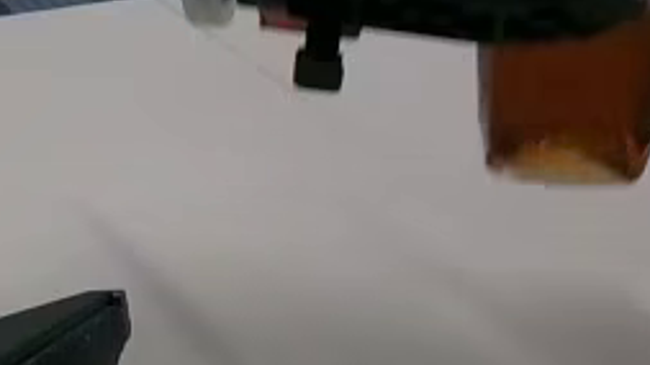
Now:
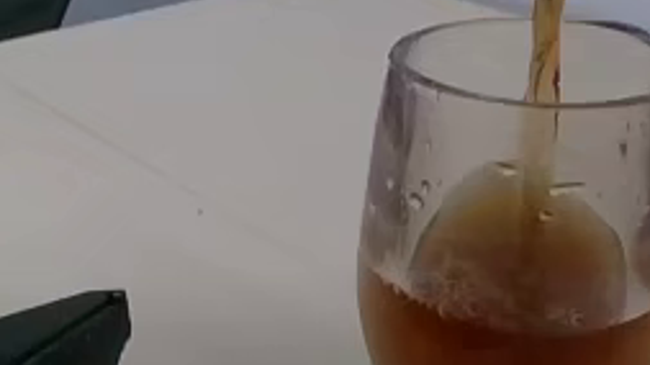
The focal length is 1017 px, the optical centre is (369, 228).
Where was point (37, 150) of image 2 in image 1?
[246, 98]
